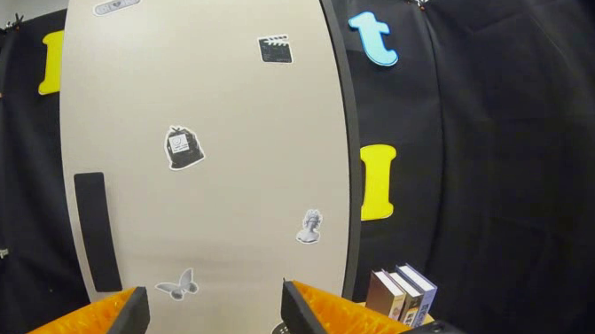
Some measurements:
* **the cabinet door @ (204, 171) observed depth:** 15 centimeters
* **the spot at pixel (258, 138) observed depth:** 16 centimeters
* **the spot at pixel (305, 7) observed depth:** 18 centimeters
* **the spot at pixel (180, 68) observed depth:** 14 centimeters
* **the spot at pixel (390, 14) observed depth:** 53 centimeters
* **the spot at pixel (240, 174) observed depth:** 16 centimeters
